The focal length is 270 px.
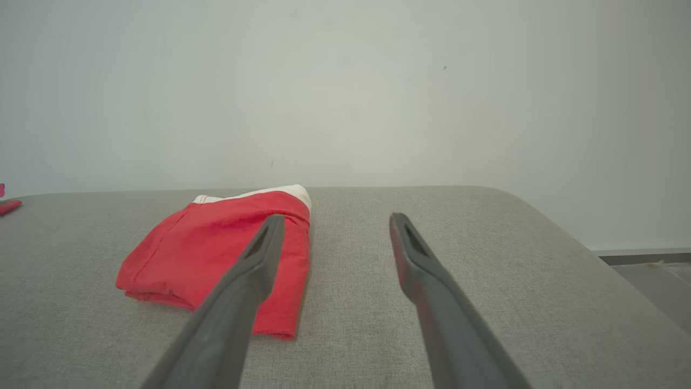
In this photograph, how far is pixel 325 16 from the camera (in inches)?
19.63

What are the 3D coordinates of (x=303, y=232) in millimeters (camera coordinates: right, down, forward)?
(-47, 19, 278)

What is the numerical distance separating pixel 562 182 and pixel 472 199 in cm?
39.6

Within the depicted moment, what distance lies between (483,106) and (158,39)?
2.286 feet

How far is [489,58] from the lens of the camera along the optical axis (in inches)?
20.88

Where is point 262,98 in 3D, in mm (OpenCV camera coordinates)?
(-183, -252, 566)

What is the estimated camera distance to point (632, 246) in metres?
0.741

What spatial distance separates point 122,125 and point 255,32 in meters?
0.382

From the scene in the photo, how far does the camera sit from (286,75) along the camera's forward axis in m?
0.546

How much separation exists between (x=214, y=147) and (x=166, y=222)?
0.401 m

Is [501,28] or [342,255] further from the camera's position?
[501,28]

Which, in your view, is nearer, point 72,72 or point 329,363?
point 329,363

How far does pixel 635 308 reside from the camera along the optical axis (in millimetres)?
247

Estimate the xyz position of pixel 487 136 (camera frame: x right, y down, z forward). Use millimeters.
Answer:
(325, -179, 604)

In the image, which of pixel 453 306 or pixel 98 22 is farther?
pixel 98 22

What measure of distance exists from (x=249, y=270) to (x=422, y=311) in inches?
2.10

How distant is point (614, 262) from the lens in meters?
0.736

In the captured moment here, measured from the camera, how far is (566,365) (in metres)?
0.198

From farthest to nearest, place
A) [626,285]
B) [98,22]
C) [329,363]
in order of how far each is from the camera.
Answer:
[98,22] > [626,285] > [329,363]

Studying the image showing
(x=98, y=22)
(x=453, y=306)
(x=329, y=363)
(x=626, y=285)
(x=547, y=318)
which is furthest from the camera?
(x=98, y=22)

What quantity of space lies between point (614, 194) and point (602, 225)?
92 mm

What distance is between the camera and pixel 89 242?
31.9 cm

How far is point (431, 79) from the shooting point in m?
0.550
